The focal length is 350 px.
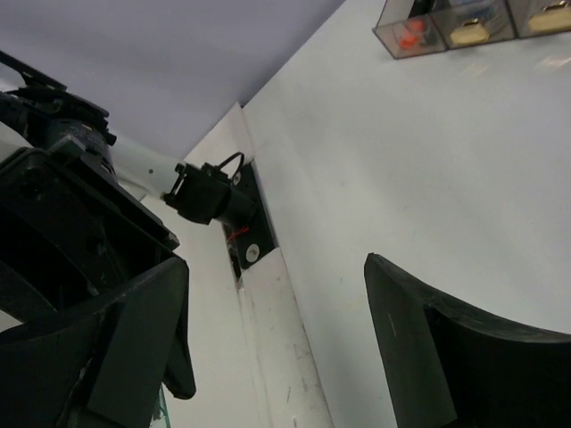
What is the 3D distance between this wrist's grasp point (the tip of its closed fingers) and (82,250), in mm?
88

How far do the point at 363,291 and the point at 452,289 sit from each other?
0.102m

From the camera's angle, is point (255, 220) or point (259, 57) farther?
point (259, 57)

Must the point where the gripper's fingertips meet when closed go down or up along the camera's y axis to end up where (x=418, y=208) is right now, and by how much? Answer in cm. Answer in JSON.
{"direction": "up", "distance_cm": 2.9}

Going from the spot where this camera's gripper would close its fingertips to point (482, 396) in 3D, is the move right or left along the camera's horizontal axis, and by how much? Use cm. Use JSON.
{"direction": "right", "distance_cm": 3.9}

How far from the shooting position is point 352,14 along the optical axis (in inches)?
23.65

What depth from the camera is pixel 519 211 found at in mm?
332

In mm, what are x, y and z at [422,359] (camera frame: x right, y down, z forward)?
(34, 36, 87)

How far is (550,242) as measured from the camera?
0.308 metres

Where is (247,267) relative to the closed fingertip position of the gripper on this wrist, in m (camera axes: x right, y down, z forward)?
(-0.059, 0.063, 0.418)

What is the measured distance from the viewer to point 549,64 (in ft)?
1.171

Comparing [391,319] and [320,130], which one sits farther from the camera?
[320,130]

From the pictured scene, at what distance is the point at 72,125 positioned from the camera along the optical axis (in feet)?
0.821

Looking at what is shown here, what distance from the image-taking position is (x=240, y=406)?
0.488 meters

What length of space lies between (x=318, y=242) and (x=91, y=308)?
0.410 meters

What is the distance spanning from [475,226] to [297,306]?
0.242 metres

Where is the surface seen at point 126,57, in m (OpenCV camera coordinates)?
(-0.297, -0.294, 0.643)

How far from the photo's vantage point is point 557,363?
0.046 metres

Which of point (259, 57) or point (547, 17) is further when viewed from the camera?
point (259, 57)

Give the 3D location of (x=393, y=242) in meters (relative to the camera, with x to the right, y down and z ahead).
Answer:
(0.124, 0.030, 0.412)

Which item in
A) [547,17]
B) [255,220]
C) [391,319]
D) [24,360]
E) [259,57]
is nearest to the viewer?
[24,360]

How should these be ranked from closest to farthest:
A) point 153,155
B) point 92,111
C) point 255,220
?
point 92,111 → point 153,155 → point 255,220

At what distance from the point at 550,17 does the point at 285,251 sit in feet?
1.312

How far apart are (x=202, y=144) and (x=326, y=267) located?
49.2 cm

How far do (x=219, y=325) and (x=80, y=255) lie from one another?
0.449 metres

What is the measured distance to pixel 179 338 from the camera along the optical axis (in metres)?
0.175

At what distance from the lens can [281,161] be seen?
60.0cm
